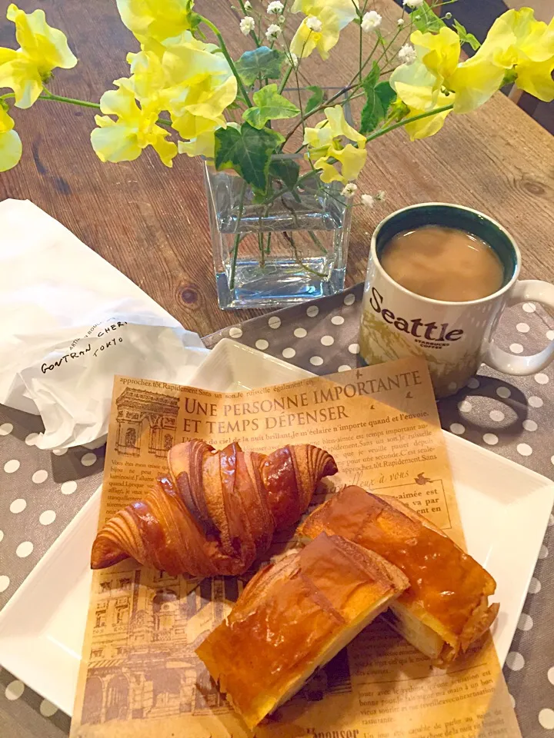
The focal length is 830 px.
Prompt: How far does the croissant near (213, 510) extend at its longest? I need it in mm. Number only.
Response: 141

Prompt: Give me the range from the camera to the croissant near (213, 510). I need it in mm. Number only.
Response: 452

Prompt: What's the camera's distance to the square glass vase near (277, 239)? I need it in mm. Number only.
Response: 555

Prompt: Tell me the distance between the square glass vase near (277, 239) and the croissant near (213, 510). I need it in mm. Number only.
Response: 196

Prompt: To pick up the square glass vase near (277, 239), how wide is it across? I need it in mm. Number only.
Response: 91

